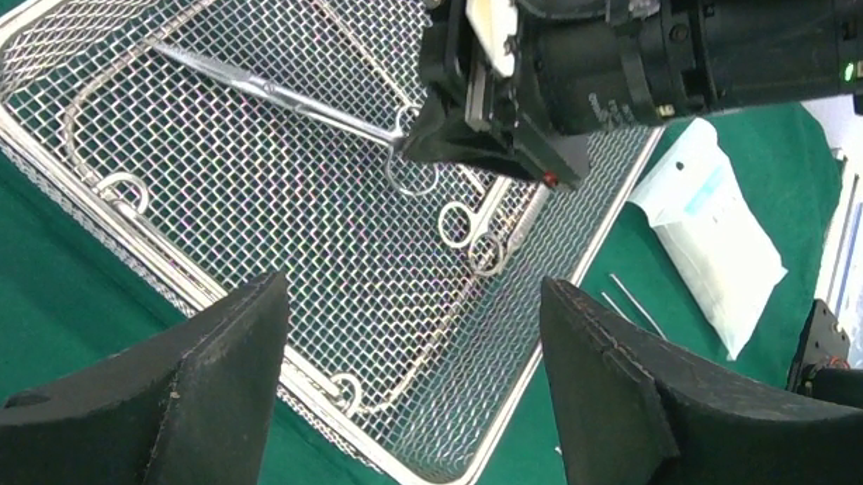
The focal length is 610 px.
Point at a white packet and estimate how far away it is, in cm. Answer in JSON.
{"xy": [725, 257], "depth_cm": 45.7}
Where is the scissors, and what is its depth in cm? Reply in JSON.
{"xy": [217, 69], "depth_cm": 29.5}
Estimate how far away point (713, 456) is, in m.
0.06
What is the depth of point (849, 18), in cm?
17.0
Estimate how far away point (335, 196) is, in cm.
32.2
